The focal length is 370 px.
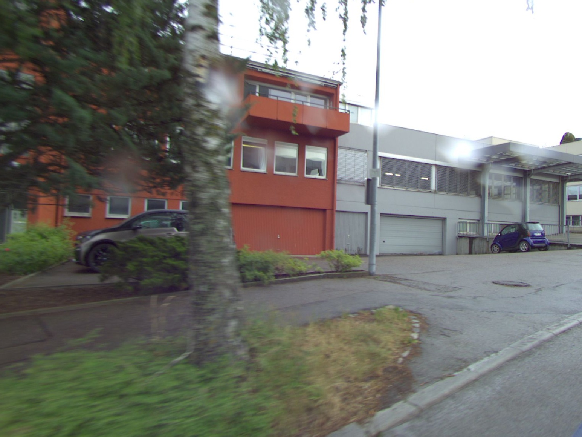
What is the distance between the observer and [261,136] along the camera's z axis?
1923cm

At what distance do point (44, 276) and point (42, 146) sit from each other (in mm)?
4237

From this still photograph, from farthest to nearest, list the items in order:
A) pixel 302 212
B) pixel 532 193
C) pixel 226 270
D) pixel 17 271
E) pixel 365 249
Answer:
pixel 532 193 → pixel 365 249 → pixel 302 212 → pixel 17 271 → pixel 226 270

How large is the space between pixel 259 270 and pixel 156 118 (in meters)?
3.44

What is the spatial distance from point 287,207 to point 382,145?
24.8 feet

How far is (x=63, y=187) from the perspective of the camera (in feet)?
15.9

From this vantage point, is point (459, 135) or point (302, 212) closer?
point (302, 212)

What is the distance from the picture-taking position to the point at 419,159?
78.2 feet

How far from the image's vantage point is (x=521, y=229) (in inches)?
726

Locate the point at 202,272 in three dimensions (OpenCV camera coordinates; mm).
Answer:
(-1410, 825, 6117)

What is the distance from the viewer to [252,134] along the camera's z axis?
62.4ft

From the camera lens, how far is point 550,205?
1130 inches

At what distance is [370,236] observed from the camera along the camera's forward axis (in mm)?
22390

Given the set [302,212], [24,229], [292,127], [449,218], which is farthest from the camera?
[449,218]

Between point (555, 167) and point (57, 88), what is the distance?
3066cm

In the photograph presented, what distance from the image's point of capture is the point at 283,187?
64.3 feet

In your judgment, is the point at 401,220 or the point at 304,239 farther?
the point at 401,220

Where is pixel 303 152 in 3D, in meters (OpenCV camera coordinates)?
(0.69, -3.42, 20.06)

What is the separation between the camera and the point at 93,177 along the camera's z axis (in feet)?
16.8

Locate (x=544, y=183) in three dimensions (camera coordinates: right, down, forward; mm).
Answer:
(20230, -2681, 28610)

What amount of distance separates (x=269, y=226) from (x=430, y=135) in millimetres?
12731

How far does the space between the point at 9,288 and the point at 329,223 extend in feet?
51.7

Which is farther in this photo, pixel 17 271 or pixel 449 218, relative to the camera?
pixel 449 218
